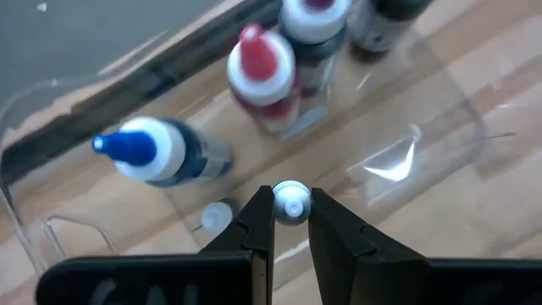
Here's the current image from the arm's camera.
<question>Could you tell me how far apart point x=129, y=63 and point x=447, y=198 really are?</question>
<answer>25.6 cm</answer>
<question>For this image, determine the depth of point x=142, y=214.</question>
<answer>21.5 cm</answer>
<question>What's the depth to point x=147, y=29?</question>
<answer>21.5 cm</answer>
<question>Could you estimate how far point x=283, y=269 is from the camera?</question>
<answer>20.3 cm</answer>
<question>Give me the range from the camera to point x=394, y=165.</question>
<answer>19.9 cm</answer>
